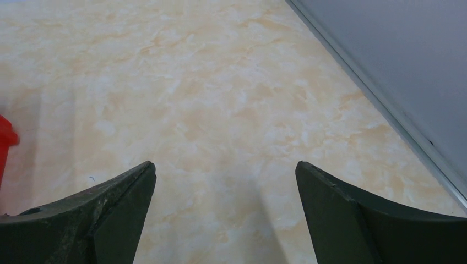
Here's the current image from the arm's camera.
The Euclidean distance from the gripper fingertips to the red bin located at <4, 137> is 8.8 in.
